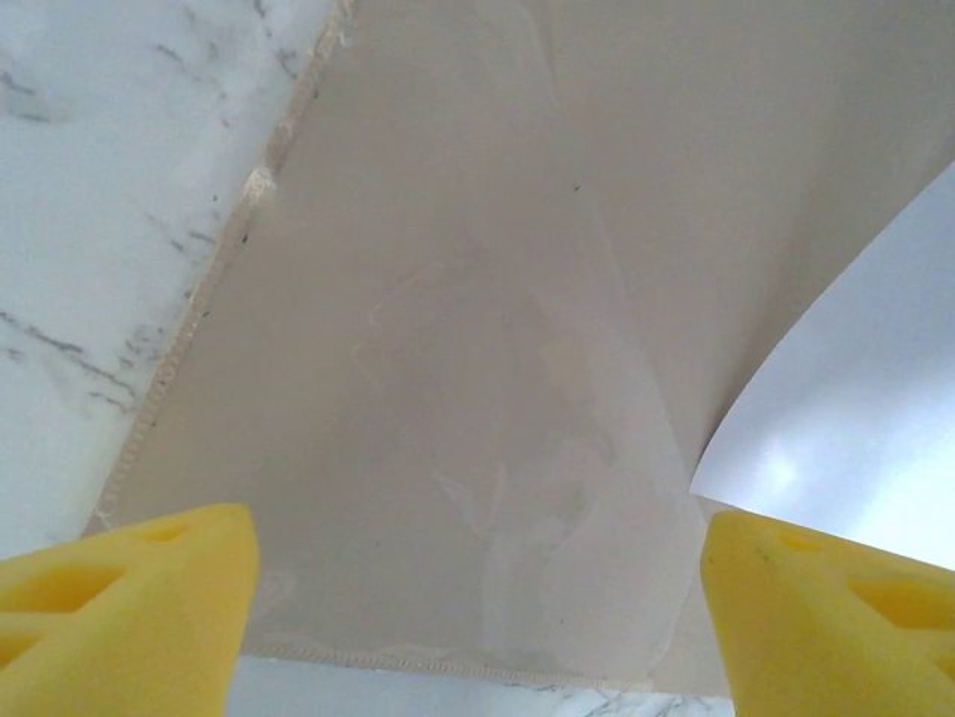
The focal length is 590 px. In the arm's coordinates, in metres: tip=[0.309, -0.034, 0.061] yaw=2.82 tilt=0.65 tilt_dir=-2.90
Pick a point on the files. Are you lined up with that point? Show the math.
Files: at (866, 433)
Where the gripper would land if lowered straight down: (365, 446)
Error right in the image ≈ 0.230 m
Error up in the image ≈ -0.035 m (measured in the arm's xy plane; from this camera angle, the point appears above the landing spot)
Image right, in the arm's axes = (cos(yaw), sin(yaw)) = (cos(2.82), sin(2.82)) = (-0.949, 0.316)
Image up, in the arm's axes = (-sin(yaw), cos(yaw)) = (-0.316, -0.949)
Move = error right × image right + error up × image up = 0.230 × (-0.949, 0.316) + (-0.035) × (-0.316, -0.949) = (-0.207, 0.106) m
New position = tip + move = (0.309, -0.034) + (-0.207, 0.106) = (0.102, 0.072) m
Length of the move = √((-0.207)² + 0.106²) = 0.233 m
Lined up (within 0.02 m)? 0.233 ≥ 0.02, so no
